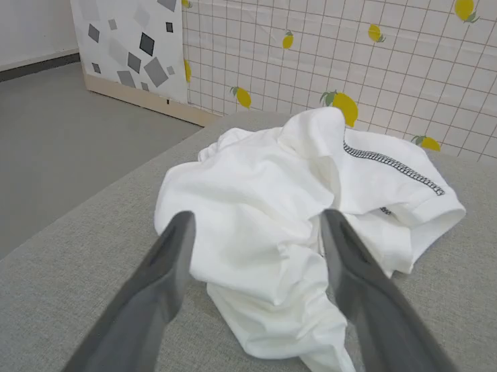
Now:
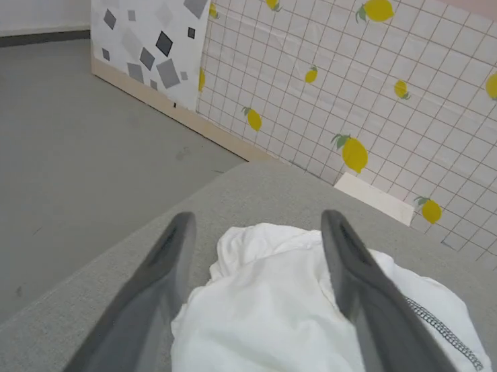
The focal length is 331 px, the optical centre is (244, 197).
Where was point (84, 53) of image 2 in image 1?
[77, 73]
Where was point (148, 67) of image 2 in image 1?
[137, 70]
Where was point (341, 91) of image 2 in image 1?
[319, 49]
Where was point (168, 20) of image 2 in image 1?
[146, 20]
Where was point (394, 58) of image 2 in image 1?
[362, 4]
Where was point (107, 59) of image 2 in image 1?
[98, 72]
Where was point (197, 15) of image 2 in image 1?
[171, 8]
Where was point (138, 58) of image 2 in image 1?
[126, 64]
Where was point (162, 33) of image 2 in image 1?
[143, 35]
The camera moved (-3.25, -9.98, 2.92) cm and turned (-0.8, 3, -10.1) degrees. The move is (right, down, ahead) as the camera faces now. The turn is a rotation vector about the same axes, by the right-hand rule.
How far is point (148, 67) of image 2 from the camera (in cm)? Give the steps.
Same point in image 1: (137, 70)
Lens distortion: small
With the camera's turn undone = (137, 70) rotated by (0.8, -3, 10.1) degrees = (142, 44)
Parallax in y = 44 − 67 = -23 px
Pixels from centre = 44 − 197 = -153 px
Depth = (focal length × move down − pixels from centre × move ahead) ÷ parallax = (331 × (-9.98) − (-153) × 2.92) ÷ (-23) = (-3303.38 − (-446.76)) ÷ (-23) = -2856.62 ÷ (-23) = 124.2 cm
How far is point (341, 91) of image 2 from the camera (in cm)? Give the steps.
Same point in image 1: (319, 49)
Lens distortion: small
With the camera's turn undone = (319, 49) rotated by (0.8, -3, 10.1) degrees = (326, 59)
Parallax in y = 59 − 91 = -32 px
Pixels from centre = 59 − 197 = -138 px
Depth = (focal length × move down − pixels from centre × move ahead) ÷ parallax = (331 × (-9.98) − (-138) × 2.92) ÷ (-32) = (-3303.38 − (-402.96)) ÷ (-32) = -2900.42 ÷ (-32) = 90.6 cm
